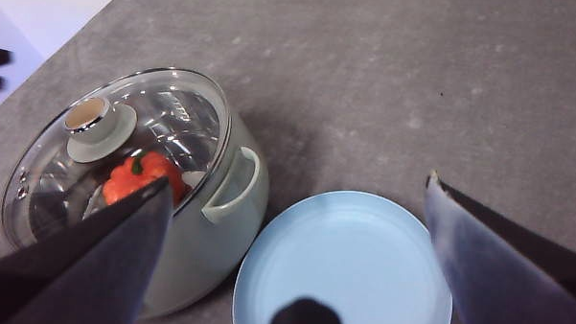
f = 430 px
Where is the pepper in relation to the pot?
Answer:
The pepper appears to be inside the pot, under the clear lid.
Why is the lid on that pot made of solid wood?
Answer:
It isn't; the lid is see-through.
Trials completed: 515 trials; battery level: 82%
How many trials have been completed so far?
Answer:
515 trials
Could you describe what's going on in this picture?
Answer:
A pale pot with a clear lid sits on a grey surface, with a red-orange pepper visible through the lid. A light-blue plate lies nearby, and dark gripper fingers reach in from the left and right edges.
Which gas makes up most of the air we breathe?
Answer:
Nitrogen
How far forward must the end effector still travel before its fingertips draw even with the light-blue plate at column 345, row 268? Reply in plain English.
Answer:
For the fingertips to be even with the light-blue plate at column 345, row 268, the arm must advance 22.3 cm.
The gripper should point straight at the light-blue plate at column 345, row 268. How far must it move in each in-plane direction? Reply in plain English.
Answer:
The gripper is lined up with the light-blue plate at column 345, row 268 once it moves 4.6 cm right and 23.3 cm down.
